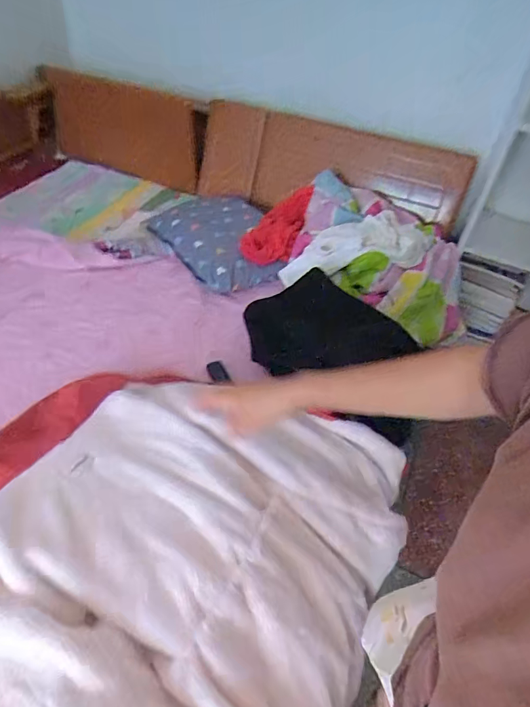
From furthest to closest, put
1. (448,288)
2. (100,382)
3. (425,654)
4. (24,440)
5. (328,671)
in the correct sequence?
(448,288) → (100,382) → (24,440) → (328,671) → (425,654)

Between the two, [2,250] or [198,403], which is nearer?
[198,403]

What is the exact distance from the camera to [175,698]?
56.6cm

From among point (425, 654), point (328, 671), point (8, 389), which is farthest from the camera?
point (8, 389)

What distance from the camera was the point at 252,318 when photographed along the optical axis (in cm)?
107.4

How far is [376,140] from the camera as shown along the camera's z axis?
1.340 metres

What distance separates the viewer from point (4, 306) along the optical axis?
3.962ft

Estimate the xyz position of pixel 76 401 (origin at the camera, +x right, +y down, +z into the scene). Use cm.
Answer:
(-39.8, 10.2, 89.6)

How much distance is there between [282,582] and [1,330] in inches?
38.82

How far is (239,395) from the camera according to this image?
544mm

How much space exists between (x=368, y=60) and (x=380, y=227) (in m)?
0.476

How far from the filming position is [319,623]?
675mm

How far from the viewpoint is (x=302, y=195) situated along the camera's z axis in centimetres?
140.1

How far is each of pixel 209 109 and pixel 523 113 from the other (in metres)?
0.909

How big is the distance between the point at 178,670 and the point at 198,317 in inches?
34.06

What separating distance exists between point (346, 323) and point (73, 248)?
0.902 metres

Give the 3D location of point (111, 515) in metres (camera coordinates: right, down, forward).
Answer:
(-0.259, 0.275, 0.718)

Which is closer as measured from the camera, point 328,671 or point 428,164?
point 328,671

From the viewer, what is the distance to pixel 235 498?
76.1 cm

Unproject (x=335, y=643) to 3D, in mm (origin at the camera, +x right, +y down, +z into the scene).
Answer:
(111, 458, 669)

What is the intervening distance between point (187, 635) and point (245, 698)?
0.372 feet

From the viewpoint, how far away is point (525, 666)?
196 millimetres

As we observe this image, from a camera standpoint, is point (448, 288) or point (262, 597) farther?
point (448, 288)
